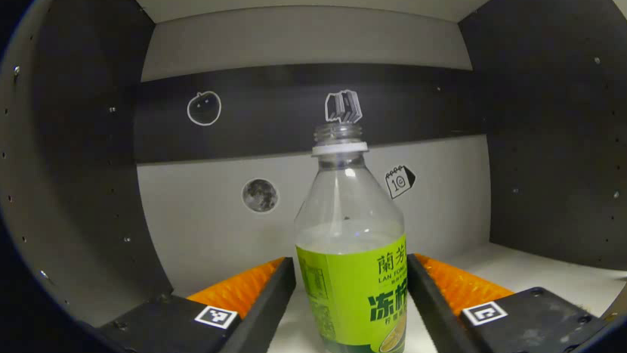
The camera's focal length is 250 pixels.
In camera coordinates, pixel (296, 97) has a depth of 25.8cm.
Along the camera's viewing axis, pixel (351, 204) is 11.7cm out.
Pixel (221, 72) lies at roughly 24.8cm from the camera.
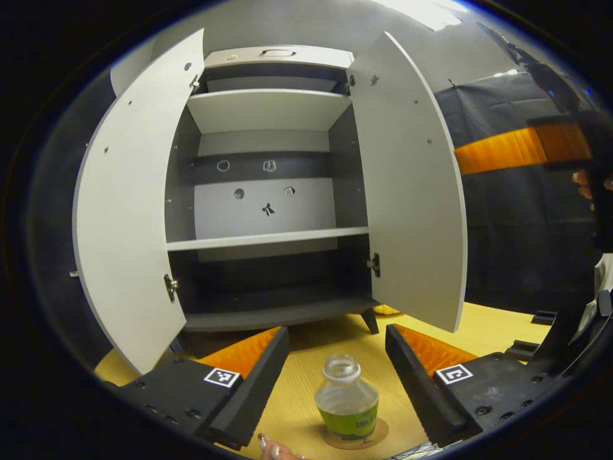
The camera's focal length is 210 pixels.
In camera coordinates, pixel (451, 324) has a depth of 22.8cm.
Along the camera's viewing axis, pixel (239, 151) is 66.6cm out.
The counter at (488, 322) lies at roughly 34.8cm from the camera.
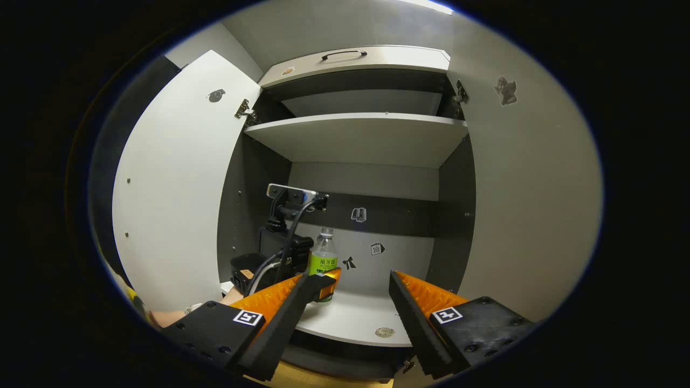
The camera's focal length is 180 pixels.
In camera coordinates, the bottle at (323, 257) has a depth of 34.4cm.
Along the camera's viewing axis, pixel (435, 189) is 45.0cm out.
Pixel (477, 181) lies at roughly 18.1cm from the camera.
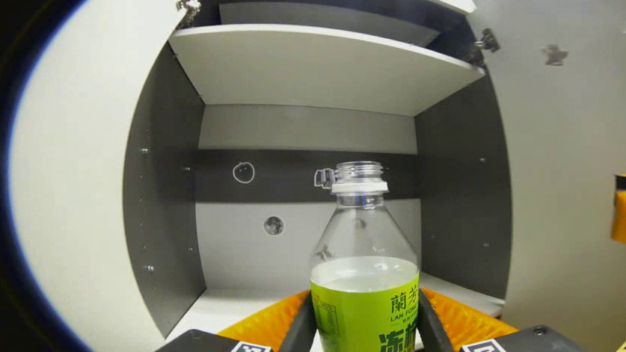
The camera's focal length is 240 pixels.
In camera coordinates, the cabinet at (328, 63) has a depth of 34.4cm.
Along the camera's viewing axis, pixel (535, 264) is 18.6cm out.
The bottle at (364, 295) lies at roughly 9.8cm from the camera.
